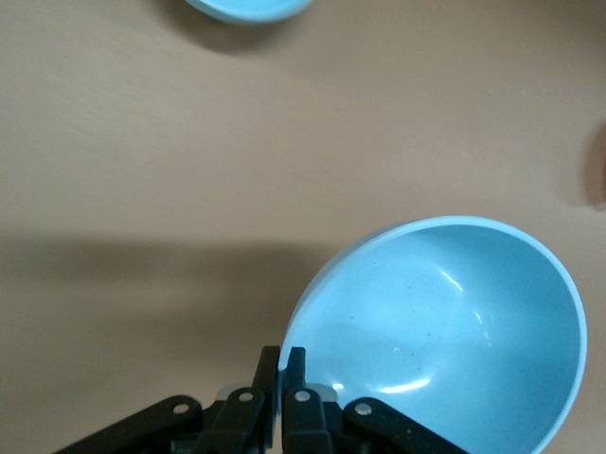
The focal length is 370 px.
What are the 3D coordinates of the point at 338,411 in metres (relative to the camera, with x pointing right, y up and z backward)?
(0.010, -0.058, -0.117)

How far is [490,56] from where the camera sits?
404 mm

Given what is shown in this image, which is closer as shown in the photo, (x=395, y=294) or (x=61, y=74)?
(x=395, y=294)

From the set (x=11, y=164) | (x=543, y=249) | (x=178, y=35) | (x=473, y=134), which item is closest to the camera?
(x=543, y=249)

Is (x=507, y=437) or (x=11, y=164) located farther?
(x=11, y=164)

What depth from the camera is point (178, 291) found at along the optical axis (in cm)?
29.8

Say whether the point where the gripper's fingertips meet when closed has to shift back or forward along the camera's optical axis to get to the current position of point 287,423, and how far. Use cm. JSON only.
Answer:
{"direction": "back", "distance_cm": 6.4}

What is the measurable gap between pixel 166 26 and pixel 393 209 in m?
0.257

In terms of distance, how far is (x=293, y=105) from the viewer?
0.317 m

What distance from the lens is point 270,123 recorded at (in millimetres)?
310

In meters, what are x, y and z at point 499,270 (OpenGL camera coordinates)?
(0.094, -0.019, -0.178)

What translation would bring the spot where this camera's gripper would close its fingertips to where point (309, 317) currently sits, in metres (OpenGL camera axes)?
(0.012, 0.020, -0.016)

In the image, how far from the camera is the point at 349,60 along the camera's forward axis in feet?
1.093

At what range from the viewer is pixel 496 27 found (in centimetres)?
40.2

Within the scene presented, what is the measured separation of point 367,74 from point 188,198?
20.0 centimetres

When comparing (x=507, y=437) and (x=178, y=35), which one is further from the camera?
(x=178, y=35)

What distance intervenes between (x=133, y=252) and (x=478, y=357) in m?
0.245

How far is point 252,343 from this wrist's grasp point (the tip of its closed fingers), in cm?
17.7

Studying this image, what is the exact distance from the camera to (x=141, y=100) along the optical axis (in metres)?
0.267

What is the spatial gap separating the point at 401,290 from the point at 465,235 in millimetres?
44

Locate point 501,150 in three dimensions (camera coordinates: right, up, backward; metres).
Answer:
(0.231, 0.095, -0.432)

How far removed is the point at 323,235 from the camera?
347 millimetres

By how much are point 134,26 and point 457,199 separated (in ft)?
1.145

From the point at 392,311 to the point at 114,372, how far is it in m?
0.227

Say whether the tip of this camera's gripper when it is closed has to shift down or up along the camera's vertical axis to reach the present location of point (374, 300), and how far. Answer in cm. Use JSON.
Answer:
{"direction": "up", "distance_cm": 2.6}

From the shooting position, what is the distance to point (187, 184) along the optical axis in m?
0.289

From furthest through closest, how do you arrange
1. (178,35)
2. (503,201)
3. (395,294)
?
(503,201)
(178,35)
(395,294)
